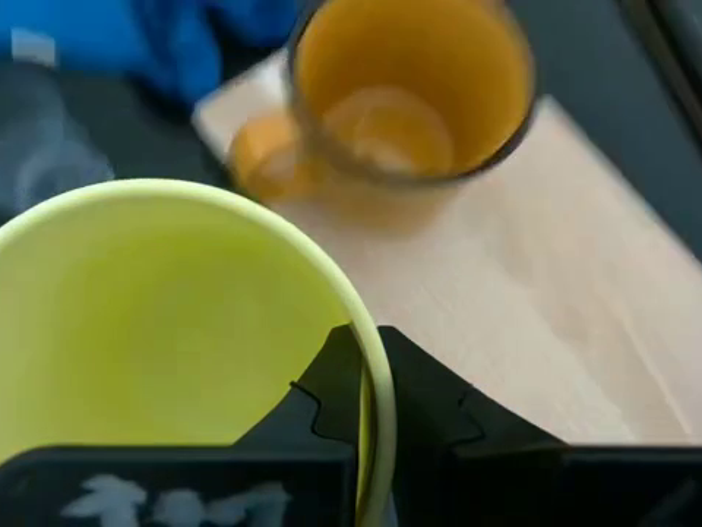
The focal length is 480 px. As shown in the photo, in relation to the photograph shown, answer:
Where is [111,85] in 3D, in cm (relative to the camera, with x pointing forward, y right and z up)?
(34.2, -18.1, 13.4)

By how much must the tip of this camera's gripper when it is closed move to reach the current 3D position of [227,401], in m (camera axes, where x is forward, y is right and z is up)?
(0.037, -0.042, -0.025)

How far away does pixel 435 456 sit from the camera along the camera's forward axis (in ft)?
0.207

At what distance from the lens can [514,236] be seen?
0.303 meters

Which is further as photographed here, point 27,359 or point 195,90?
point 195,90

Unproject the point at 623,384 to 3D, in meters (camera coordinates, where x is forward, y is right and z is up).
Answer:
(0.290, 0.162, -0.072)

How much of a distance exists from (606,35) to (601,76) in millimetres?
42

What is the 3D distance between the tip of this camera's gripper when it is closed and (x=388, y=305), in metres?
0.172

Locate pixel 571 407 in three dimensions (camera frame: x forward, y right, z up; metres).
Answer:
(0.283, 0.128, -0.084)

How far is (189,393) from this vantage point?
144 mm

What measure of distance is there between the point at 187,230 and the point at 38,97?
31.5cm

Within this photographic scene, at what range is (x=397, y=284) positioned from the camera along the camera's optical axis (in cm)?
28.4

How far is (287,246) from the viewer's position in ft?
0.307

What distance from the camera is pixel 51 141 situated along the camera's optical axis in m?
0.295

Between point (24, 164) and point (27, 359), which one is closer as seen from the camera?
point (27, 359)

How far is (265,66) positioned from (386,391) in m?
0.282

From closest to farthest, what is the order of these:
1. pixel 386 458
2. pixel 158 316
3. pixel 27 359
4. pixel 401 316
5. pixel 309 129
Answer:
pixel 386 458 < pixel 27 359 < pixel 158 316 < pixel 309 129 < pixel 401 316

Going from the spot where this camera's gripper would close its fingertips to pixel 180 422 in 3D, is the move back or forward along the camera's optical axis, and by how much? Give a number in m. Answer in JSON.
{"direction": "forward", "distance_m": 0.033}

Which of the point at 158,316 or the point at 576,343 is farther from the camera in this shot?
the point at 576,343

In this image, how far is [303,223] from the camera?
28.5 centimetres

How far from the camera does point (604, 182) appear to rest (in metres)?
0.319

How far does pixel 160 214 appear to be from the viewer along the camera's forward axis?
0.101 metres

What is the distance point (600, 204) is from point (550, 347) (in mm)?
102

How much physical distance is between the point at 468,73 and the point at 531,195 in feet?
0.341

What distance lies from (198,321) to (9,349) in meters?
0.050

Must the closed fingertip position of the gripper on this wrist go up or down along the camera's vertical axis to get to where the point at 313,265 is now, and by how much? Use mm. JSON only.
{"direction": "up", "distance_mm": 18}

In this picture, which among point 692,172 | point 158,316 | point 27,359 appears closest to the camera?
point 27,359
